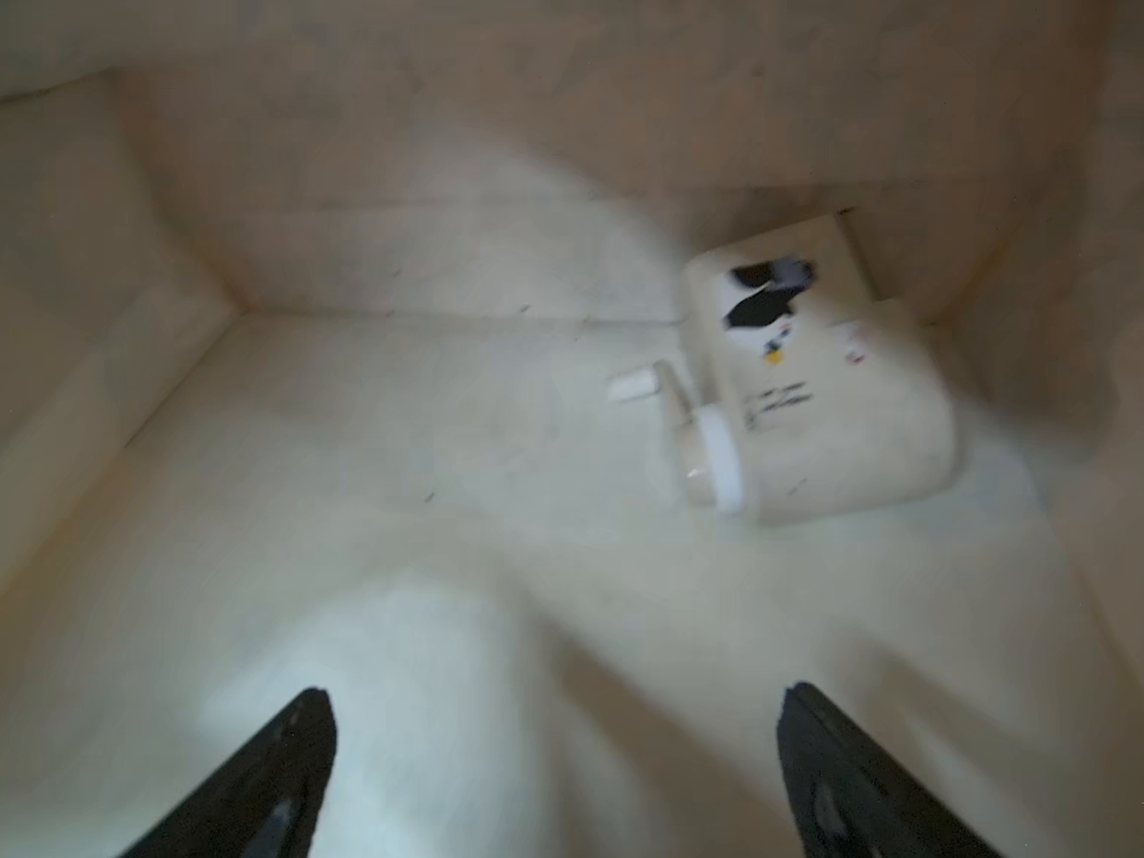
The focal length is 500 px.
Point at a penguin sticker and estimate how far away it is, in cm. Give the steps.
Position in the image: (763, 287)
Edges: (721, 287), (795, 315)
Size in pixels = sqrt((795 - 721)**2 + (315 - 287)**2) = 79 px
True size ~ 2.5 cm
Depth = focal length * true size / size in pixels = 500 * 2.5 / 79 = 15.8 cm
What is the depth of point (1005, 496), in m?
0.165
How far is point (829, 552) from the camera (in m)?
0.162
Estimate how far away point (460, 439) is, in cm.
20.3
